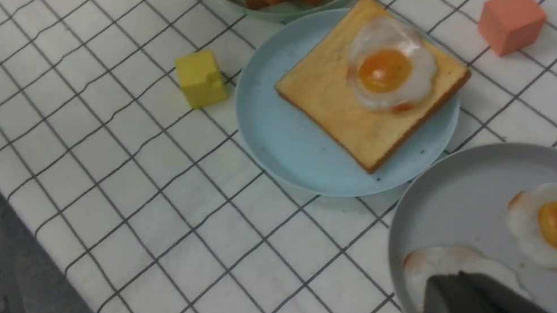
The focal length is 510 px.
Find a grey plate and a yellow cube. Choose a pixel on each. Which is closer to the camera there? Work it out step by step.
Grey plate: pixel (452, 204), depth ≈ 39.9 cm
Yellow cube: pixel (197, 70), depth ≈ 45.3 cm
Depths: 39.9 < 45.3
Closer: grey plate
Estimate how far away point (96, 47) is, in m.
0.53
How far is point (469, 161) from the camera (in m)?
0.40
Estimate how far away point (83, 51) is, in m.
0.53
